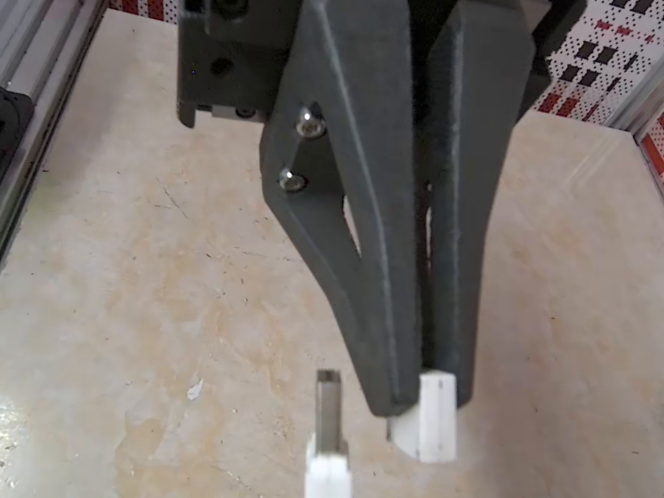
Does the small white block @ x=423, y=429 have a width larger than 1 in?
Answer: No.
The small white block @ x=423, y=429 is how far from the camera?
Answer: 9.7 cm.
